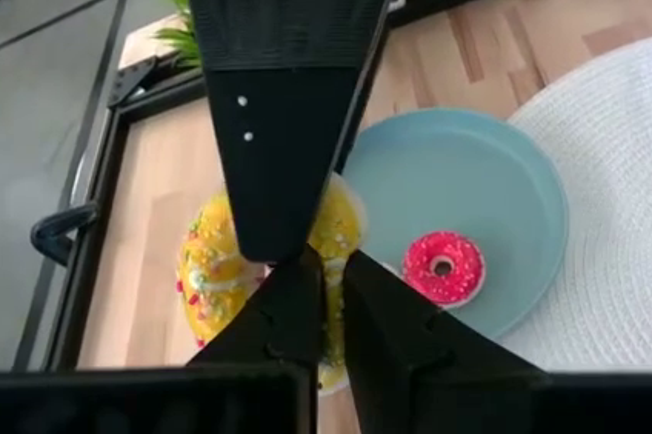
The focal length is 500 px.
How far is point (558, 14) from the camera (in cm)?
39.4
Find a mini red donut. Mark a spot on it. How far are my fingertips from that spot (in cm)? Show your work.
Where the fingertips would meet: at (335, 267), depth: about 11.0 cm
Mini red donut: at (443, 257), depth: about 31.2 cm
Forward = object depth - fingertip depth = 31.2 - 11.0 = 20.2 cm
Right of the fingertips: about 8.7 cm
Down from the fingertips: about 2.9 cm
Distance = sqrt(forward^2 + right^2 + down^2) = sqrt(20.2^2 + 8.7^2 + 2.9^2) = 22.2 cm
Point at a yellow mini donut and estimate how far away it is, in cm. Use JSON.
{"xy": [220, 277], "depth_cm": 10.7}
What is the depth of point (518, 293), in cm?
29.5
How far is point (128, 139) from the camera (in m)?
0.554
